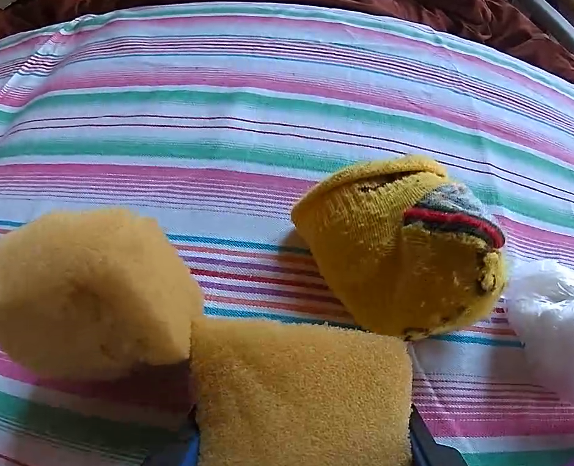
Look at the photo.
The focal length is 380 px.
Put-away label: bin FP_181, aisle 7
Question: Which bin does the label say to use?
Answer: Bin FP_181

Question: which of the point at (259, 107) and the rolled yellow sock seen at (397, 246) does the camera see from farther away
Answer: The point at (259, 107).

Question: Depth to the point at (37, 124), please. Give it in mm. Roughly is fine. Spell it out.
Answer: One hundred ninety-eight millimetres.

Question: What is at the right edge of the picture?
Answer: It is a shiny, crumpled white thing that looks like plastic, partly cut off by the edge.

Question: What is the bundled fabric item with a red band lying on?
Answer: It is lying on a striped cloth.

Question: Tell which is farther away: the point at (393, 143) or the point seen at (302, 423).
Answer: The point at (393, 143).

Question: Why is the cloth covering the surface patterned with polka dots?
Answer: The cloth doesn't have polka dots; it has stripes.

Question: Please give distance of the point seen at (302, 423) from the rolled yellow sock seen at (397, 246). Give it in mm. Roughly is fine. Spell it out.
Answer: Sixty-one millimetres.

